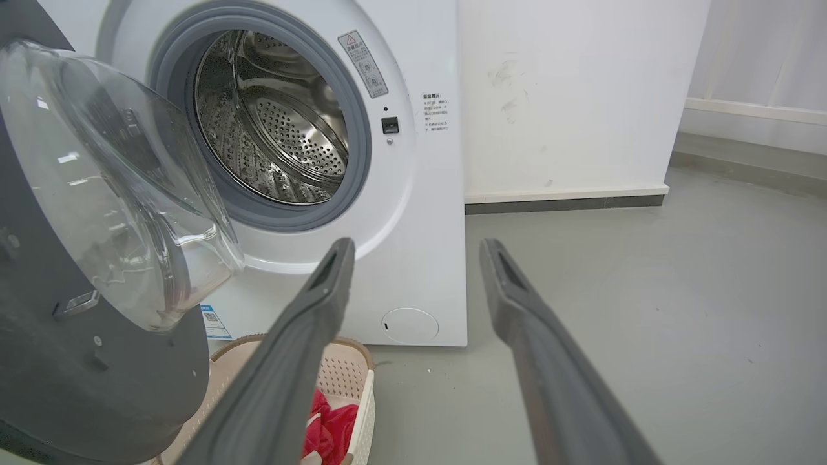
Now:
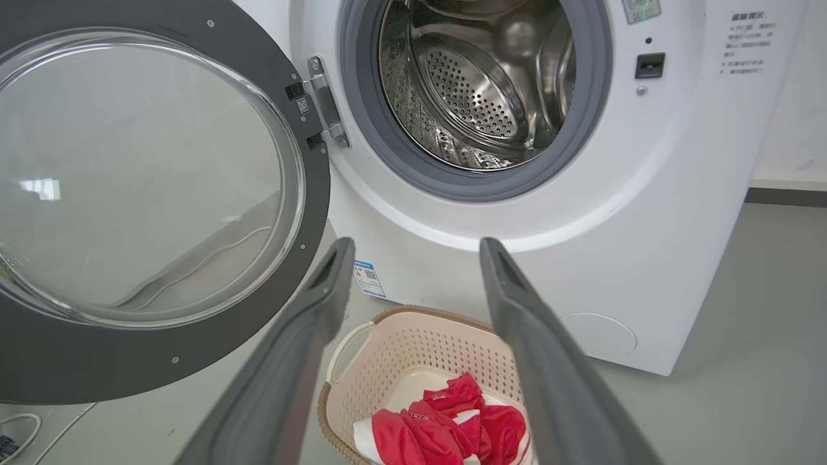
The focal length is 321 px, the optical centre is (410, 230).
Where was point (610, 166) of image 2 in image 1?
[385, 194]
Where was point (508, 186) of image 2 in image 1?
[320, 214]
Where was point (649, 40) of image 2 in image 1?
[385, 108]
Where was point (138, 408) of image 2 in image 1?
out of view
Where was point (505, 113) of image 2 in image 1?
[334, 155]
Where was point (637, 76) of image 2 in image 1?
[384, 132]
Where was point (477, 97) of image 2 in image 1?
[307, 141]
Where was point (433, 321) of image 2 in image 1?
hidden
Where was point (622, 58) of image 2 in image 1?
[373, 120]
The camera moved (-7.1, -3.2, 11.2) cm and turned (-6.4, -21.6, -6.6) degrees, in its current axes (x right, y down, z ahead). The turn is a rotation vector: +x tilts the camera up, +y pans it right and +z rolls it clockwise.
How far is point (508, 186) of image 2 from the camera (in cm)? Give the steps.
Same point in image 1: (320, 214)
Lens distortion: small
With the camera's turn undone = (320, 214) rotated by (6.4, 21.6, 6.6) degrees = (447, 175)
Disparity in x = 447 − 508 = -61 px
Pixels from centre = 447 − 410 = 37 px
Depth = (focal length × move right − pixels from centre × move ahead) / disparity = (321 × (-7.1) − 37 × 11.2) / (-61) = (-2279.1 − 414.4) / (-61) = -2693.5 / (-61) = 44.2 cm
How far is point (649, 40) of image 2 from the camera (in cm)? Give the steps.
Same point in image 1: (385, 108)
Lens distortion: too large to triangulate
Estimated depth ≈ 28.1 cm
